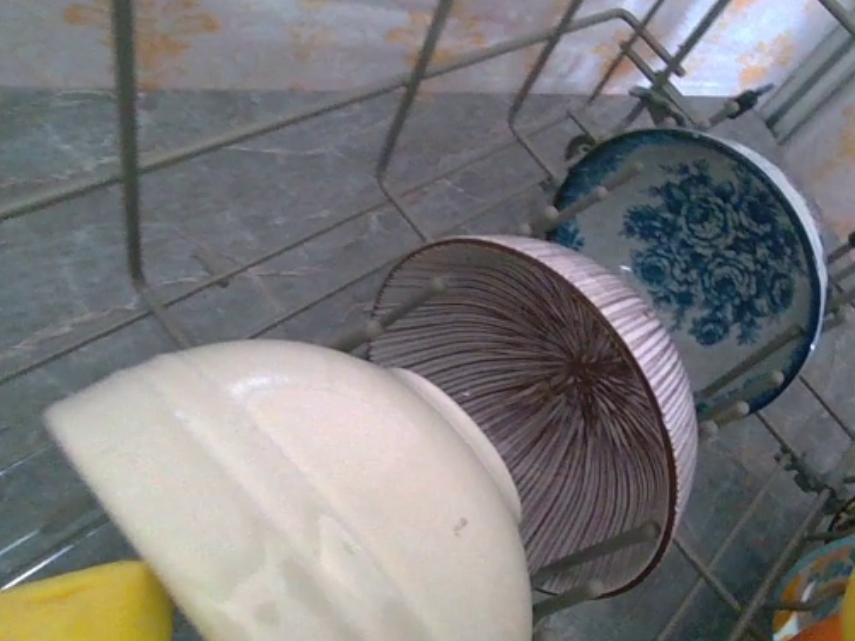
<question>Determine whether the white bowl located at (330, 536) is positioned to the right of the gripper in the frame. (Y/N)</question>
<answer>N</answer>
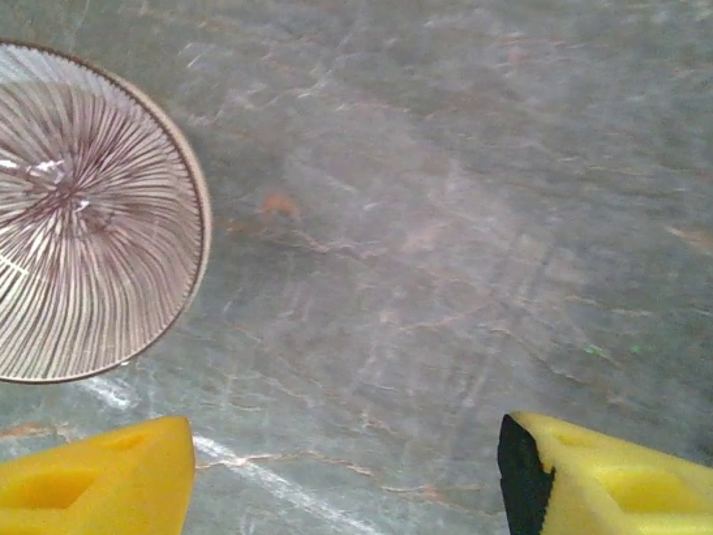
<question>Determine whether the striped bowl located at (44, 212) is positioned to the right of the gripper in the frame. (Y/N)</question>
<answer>N</answer>
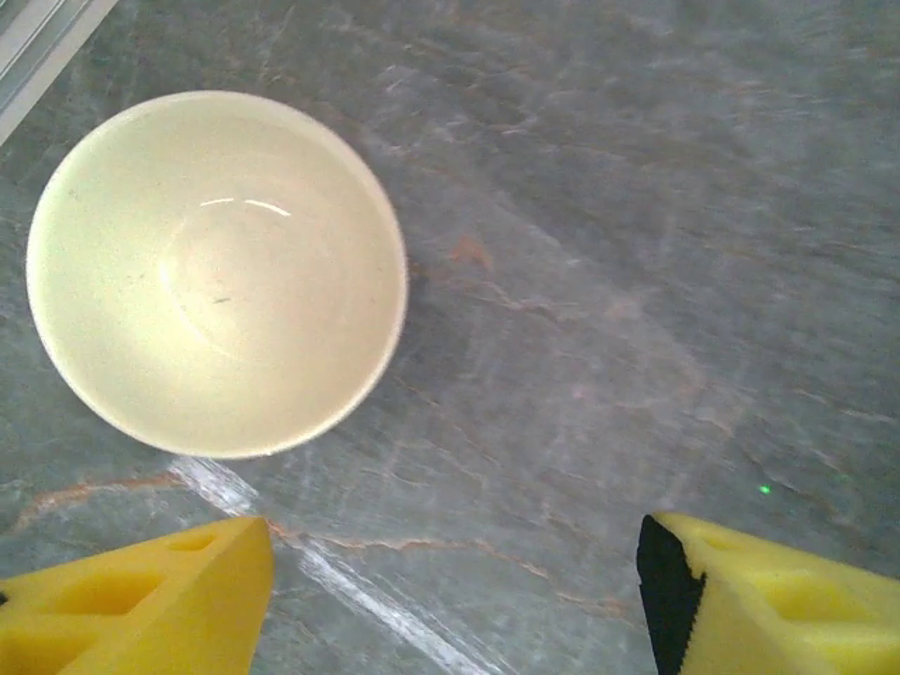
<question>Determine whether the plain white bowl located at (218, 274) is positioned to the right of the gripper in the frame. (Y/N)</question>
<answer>N</answer>
